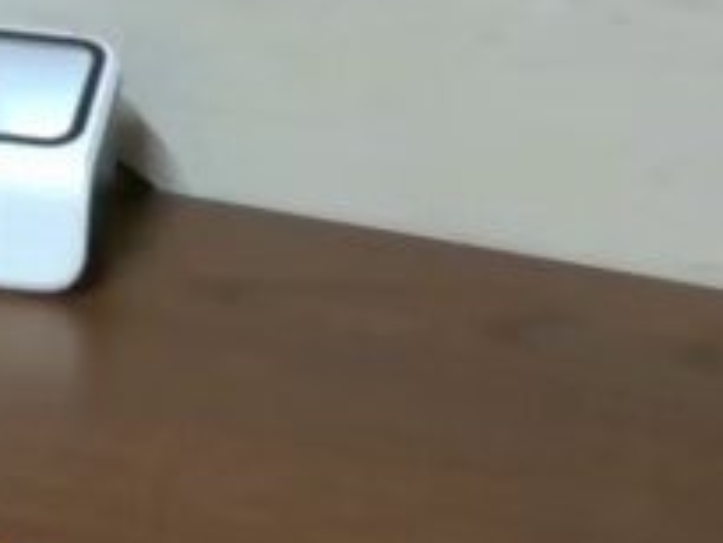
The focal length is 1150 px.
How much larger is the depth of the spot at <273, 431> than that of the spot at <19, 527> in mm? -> Subtracting the depth of the spot at <19, 527> from that of the spot at <273, 431> gives 68 millimetres.
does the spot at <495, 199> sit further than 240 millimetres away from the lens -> Yes
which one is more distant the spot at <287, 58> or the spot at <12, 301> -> As for the spot at <287, 58> and the spot at <12, 301>, the farther away is the spot at <287, 58>.
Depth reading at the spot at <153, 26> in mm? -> The depth of the spot at <153, 26> is 577 millimetres.
